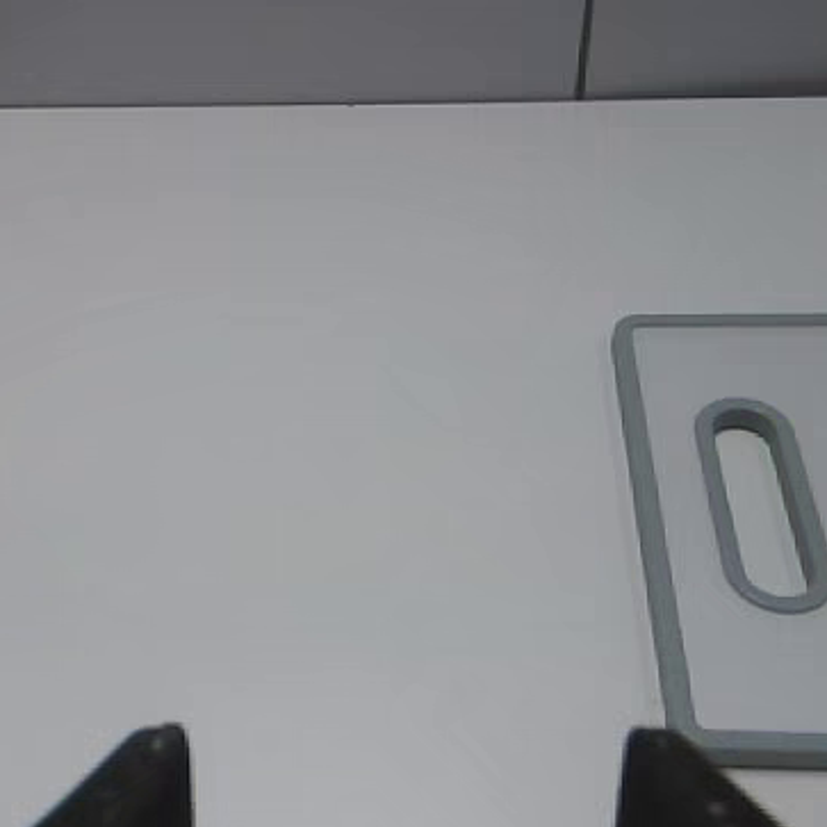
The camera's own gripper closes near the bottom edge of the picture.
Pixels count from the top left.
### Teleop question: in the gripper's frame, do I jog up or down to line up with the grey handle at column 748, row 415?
down

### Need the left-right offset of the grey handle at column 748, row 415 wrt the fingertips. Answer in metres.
right by 0.151 m

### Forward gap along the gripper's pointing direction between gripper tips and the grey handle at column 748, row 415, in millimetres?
360 mm

